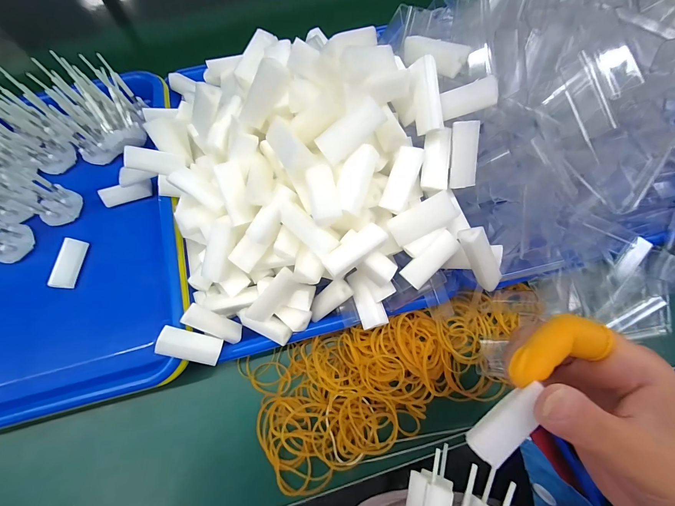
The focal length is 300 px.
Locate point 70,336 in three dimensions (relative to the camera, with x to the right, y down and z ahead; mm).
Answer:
(-252, 79, 282)

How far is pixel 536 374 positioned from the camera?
0.478 feet

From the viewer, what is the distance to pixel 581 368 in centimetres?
16.4

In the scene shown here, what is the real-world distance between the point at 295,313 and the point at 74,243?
0.754ft

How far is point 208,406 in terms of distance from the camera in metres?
0.269

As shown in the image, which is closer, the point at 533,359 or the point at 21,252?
the point at 533,359

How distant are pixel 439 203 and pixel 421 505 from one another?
17.5cm

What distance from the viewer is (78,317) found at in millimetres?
285

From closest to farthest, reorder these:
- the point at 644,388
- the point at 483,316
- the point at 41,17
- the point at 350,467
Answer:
1. the point at 644,388
2. the point at 350,467
3. the point at 483,316
4. the point at 41,17

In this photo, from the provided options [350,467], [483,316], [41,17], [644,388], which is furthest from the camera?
[41,17]

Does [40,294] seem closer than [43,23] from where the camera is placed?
Yes

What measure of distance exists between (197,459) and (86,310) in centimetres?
17.4

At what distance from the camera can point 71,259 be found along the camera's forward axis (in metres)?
0.283

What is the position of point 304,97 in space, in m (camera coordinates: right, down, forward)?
(-0.023, -0.106, 0.204)

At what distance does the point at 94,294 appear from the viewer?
0.952 feet

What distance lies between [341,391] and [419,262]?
0.405 ft

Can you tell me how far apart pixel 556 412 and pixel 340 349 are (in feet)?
0.532

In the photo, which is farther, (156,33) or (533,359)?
(156,33)

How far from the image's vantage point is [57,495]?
0.825 feet

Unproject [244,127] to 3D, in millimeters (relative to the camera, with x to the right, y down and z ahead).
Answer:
(-69, -94, 223)

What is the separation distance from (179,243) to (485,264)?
0.829 feet

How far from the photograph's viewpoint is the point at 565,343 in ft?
0.500

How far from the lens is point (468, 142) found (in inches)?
8.28
